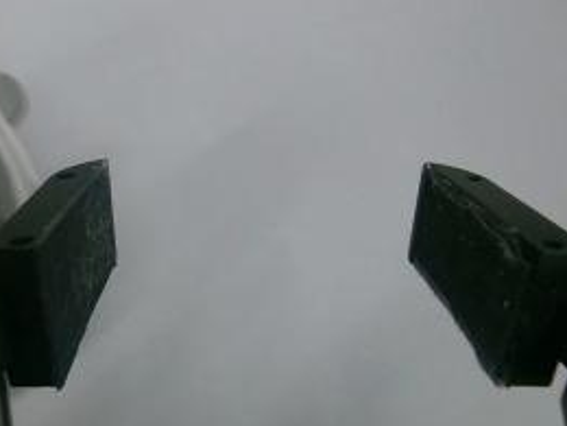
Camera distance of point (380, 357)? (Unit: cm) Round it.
The distance between the lens and point (380, 357) is 20 centimetres.
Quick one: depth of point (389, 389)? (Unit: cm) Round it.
From the viewpoint of this photo, point (389, 389) is 19 centimetres away.
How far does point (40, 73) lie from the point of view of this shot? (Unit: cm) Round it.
The z-distance from the camera to point (40, 73) is 21 centimetres.
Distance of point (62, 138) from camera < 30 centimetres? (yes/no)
yes
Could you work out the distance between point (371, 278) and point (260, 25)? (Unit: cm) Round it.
The actual distance between point (371, 278) and point (260, 25) is close to 14 centimetres.
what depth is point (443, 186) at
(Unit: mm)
The range from the camera to point (443, 186) is 102 millimetres.
